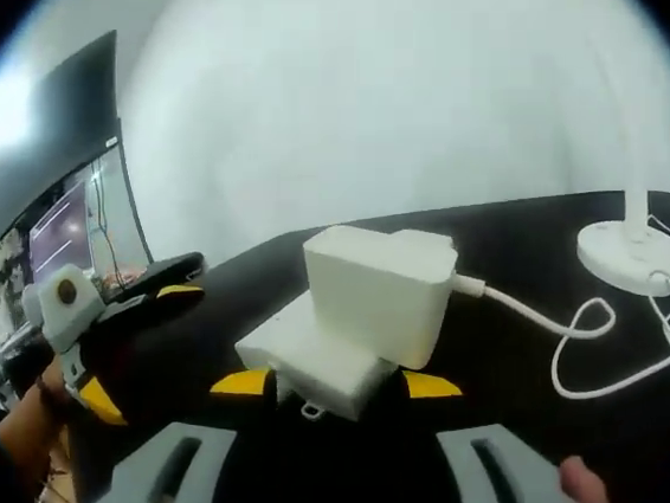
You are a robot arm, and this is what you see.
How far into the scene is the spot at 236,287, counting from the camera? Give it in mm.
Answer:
383 mm
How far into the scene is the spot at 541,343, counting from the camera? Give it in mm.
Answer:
100 mm
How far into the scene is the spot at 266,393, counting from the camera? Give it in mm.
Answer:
83 mm
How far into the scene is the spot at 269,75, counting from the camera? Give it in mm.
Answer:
610 mm
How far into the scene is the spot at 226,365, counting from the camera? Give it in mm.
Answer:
179 mm
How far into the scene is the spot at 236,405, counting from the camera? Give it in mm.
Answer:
69 mm
